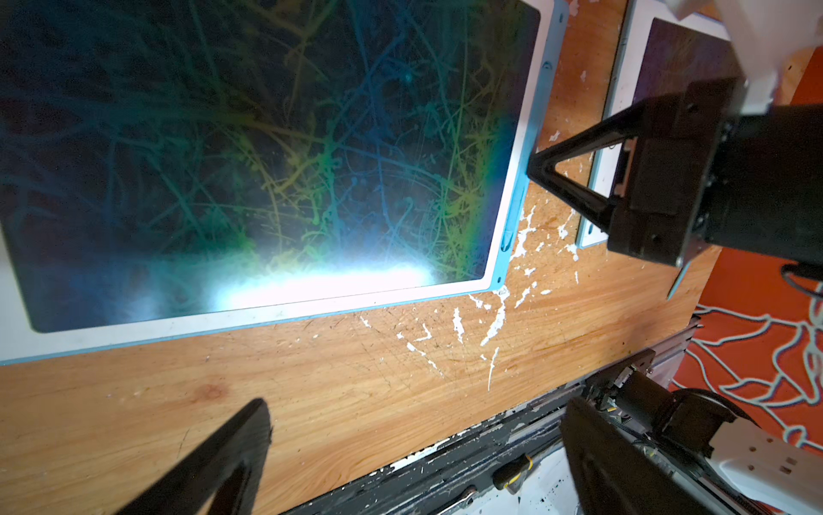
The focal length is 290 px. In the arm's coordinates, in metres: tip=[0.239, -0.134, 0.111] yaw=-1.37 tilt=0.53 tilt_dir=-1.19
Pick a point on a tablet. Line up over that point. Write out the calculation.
Tablet: pixel (258, 163)
Going straight down, the gripper lands at: (334, 289)
Error right in the image ~ -0.028 m
Error up in the image ~ 0.068 m
Image right, in the arm's axes = (cos(yaw), sin(yaw)) = (cos(-1.37), sin(-1.37)) = (0.199, -0.980)
Image up, in the arm's axes = (-sin(yaw), cos(yaw)) = (0.980, 0.199)
Move = error right * image right + error up * image up = -0.028 * (0.199, -0.980) + 0.068 * (0.980, 0.199) = (0.061, 0.041) m
New position = tip + move = (0.239, -0.134) + (0.061, 0.041) = (0.300, -0.093) m
Distance to move = sqrt(0.061**2 + 0.041**2) = 0.073 m
Lined up already (within 0.02 m)? 0.073 >= 0.02, so no
